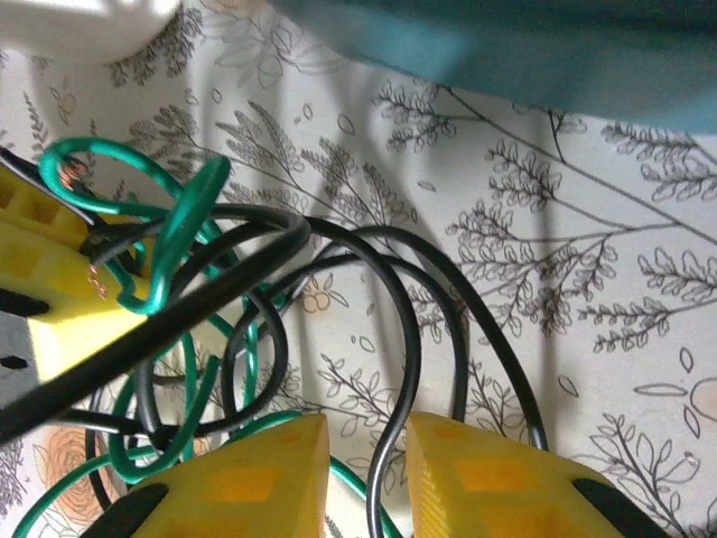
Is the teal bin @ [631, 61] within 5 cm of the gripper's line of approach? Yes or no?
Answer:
no
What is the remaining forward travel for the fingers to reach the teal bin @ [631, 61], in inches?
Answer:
1.1 in
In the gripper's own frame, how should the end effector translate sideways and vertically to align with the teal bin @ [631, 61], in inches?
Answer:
right 2.1 in, up 2.9 in
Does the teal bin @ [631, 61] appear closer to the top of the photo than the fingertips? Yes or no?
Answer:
yes
